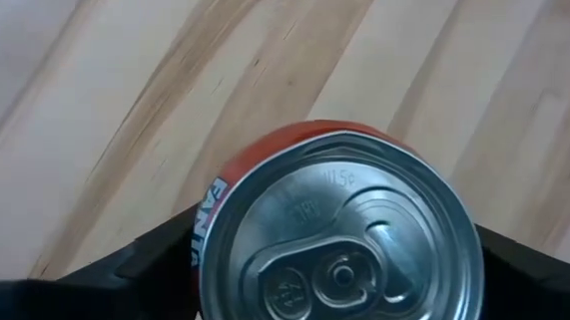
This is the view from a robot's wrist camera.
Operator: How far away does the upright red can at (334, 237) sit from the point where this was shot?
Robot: Around 71 millimeters.
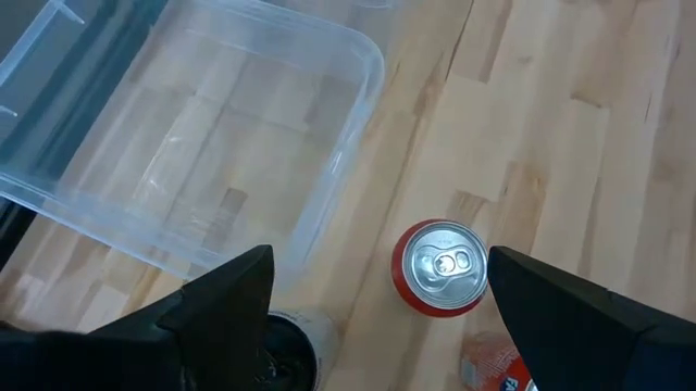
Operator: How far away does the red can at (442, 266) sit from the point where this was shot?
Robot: Around 220 millimeters.
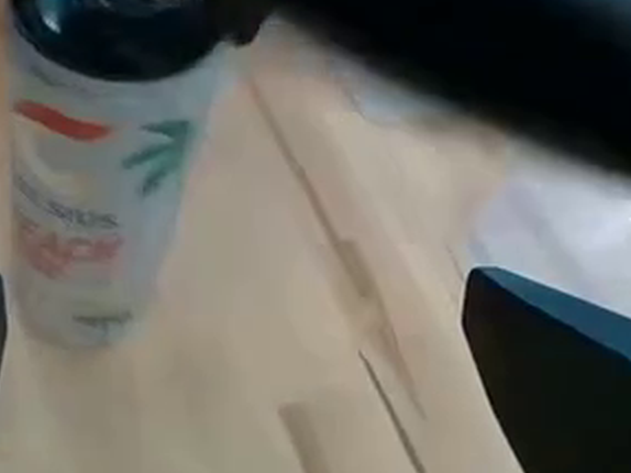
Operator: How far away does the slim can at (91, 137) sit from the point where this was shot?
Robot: Around 166 millimeters.
